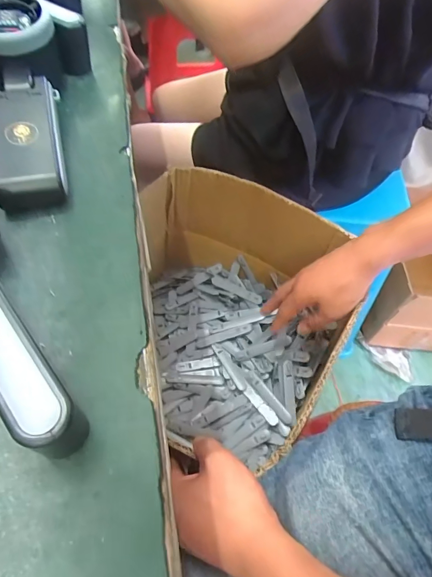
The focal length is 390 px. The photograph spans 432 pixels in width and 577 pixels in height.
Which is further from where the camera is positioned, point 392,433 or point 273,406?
point 273,406

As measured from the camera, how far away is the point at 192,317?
66.5 centimetres

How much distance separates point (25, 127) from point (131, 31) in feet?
6.391

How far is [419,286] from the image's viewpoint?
2.595 feet

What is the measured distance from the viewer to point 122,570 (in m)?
0.148

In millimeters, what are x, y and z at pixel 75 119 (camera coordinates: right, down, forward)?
(-105, -126, 285)

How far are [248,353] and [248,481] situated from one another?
315mm

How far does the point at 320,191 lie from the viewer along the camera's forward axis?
0.568m

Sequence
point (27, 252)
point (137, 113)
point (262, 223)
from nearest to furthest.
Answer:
point (27, 252) → point (262, 223) → point (137, 113)

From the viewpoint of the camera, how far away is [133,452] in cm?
17.1

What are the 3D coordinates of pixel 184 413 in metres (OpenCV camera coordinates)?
(-0.052, 0.201, 0.622)

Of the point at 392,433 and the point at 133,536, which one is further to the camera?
the point at 392,433

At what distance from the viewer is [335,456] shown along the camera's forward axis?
317 mm

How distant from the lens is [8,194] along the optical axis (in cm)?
22.5

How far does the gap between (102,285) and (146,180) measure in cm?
55.7

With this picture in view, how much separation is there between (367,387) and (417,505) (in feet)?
2.411

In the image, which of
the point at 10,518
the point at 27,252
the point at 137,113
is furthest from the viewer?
the point at 137,113

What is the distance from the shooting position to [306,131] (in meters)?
0.523

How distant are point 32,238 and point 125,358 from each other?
96 mm

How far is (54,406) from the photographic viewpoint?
0.141 meters

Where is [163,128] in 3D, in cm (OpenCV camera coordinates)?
(-9.0, -27.3, 65.5)

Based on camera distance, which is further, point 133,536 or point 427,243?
point 427,243

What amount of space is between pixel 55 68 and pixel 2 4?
4.9 cm
